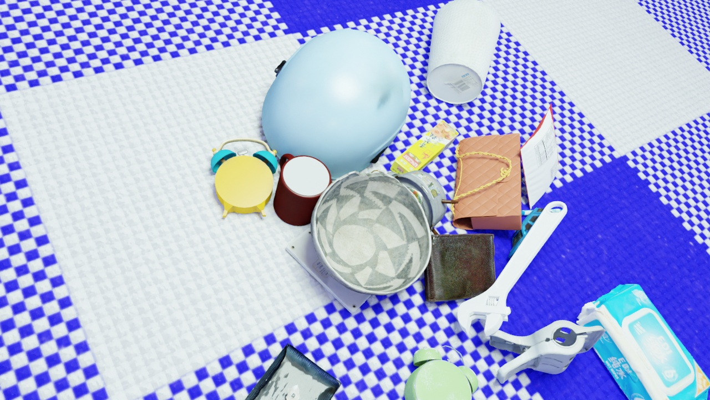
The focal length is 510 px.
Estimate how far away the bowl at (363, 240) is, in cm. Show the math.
Edge pixels: (372, 171), (372, 294)
True size ≈ 17.6 cm
Size in pixels = 294 - 171 = 123 px
Distance from the camera = focal length × true size / size in pixels = 510 × 17.6 / 123 = 73.0 cm
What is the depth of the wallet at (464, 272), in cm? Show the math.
Edge pixels: (424, 272), (495, 272)
True size ≈ 10.6 cm
Size in pixels = 495 - 424 = 71 px
Distance from the camera = focal length × true size / size in pixels = 510 × 10.6 / 71 = 76.1 cm
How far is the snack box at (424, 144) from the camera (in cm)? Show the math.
Edge pixels: (396, 173), (452, 125)
True size ≈ 12.8 cm
Size in pixels = √((452 - 396)² + (173 - 125)²) = 74 px
Distance from the camera = focal length × true size / size in pixels = 510 × 12.8 / 74 = 88.2 cm
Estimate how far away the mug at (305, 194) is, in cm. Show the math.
Edge pixels: (302, 155), (302, 225)
True size ≈ 10.4 cm
Size in pixels = 225 - 155 = 70 px
Distance from the camera = focal length × true size / size in pixels = 510 × 10.4 / 70 = 75.8 cm
